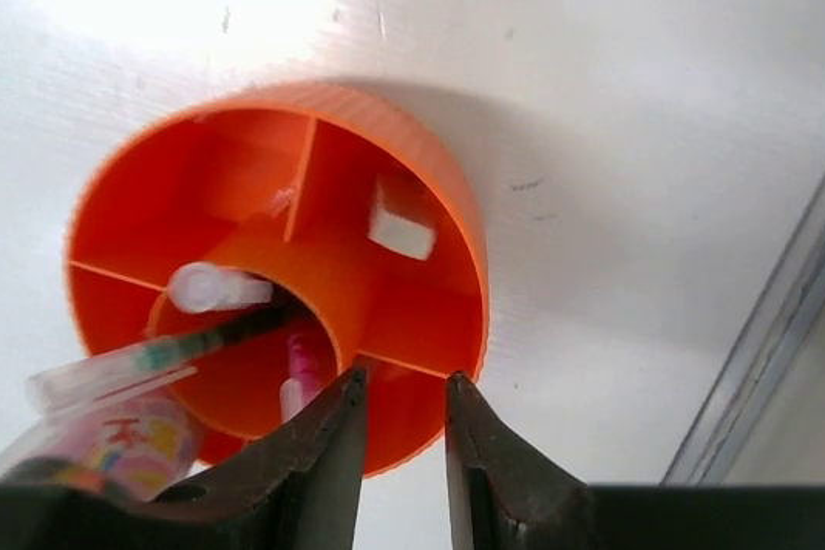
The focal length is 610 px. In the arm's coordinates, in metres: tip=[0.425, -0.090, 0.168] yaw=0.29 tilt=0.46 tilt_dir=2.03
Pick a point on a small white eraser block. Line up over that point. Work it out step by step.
Small white eraser block: pixel (402, 223)
Going straight down, the gripper lands at: (439, 234)
Gap right in the picture ≈ -0.009 m
Gap up in the picture ≈ 0.019 m
Picture right, in the arm's axes = (cos(yaw), sin(yaw)) = (cos(0.29), sin(0.29)) = (0.958, 0.286)
Picture up, in the arm's axes = (-sin(yaw), cos(yaw)) = (-0.286, 0.958)
Move = gap right × picture right + gap up × picture up = -0.009 × (0.958, 0.286) + 0.019 × (-0.286, 0.958) = (-0.014, 0.016) m
Target = tip + move = (0.425, -0.090) + (-0.014, 0.016) = (0.411, -0.074) m
Distance to move = √((-0.014)² + 0.016²) = 0.021 m
Lined up already (within 0.02 m)? 0.021 ≥ 0.02, so no
